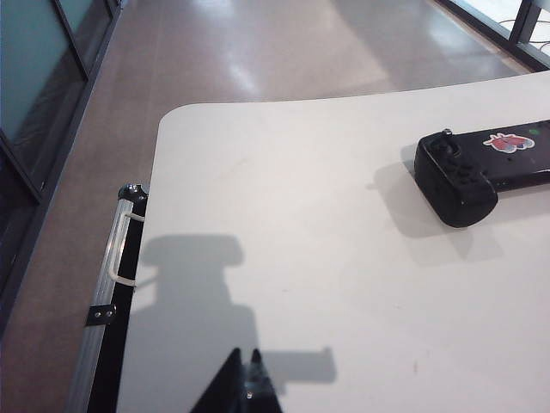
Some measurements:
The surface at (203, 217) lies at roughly 0.398 m from the camera.
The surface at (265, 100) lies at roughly 1.945 m from the camera.
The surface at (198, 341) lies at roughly 0.304 m from the camera.
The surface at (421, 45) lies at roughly 2.290 m from the camera.
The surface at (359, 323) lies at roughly 0.310 m from the camera.
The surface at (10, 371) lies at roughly 1.031 m from the camera.
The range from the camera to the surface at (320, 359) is 0.291 m.
